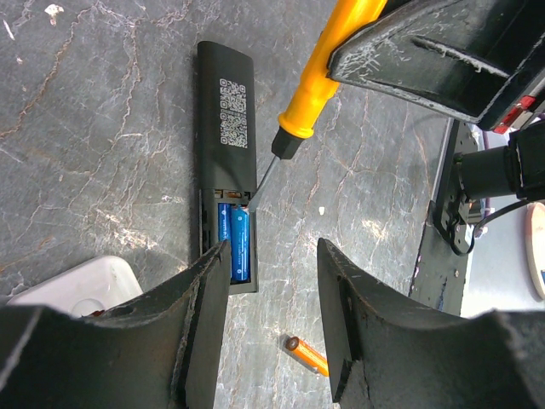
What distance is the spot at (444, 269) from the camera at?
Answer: approx. 0.391 meters
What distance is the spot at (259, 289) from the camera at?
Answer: approx. 0.215 meters
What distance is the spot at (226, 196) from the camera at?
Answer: approx. 0.193 meters
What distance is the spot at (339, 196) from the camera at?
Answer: approx. 0.283 meters
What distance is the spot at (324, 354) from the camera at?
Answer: approx. 0.247 meters
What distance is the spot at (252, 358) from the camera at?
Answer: approx. 0.205 meters
